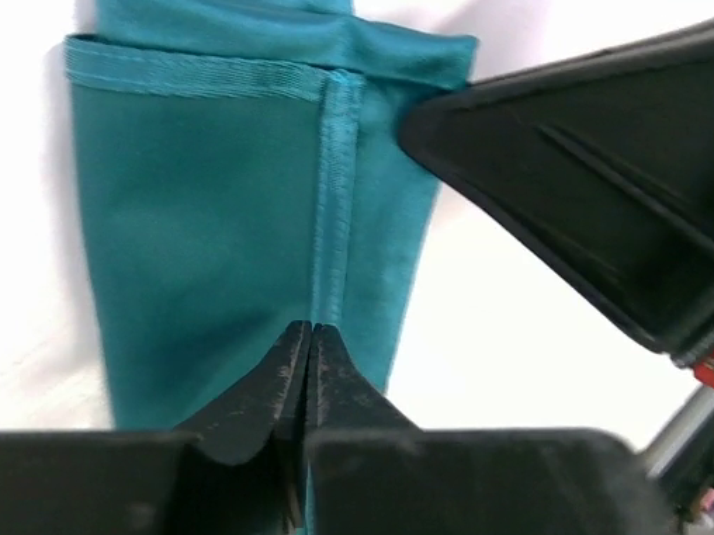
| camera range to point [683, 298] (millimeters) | 116 |
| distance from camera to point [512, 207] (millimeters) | 129 |
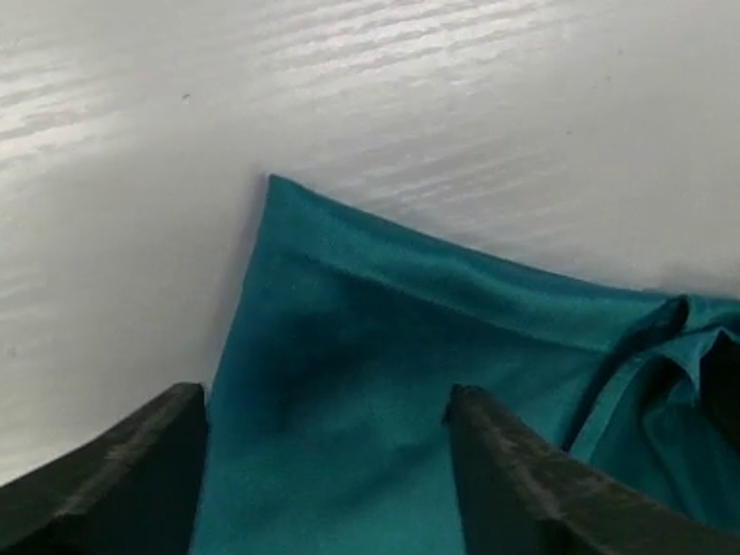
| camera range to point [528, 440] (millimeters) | 107 |
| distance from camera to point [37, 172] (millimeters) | 164 |
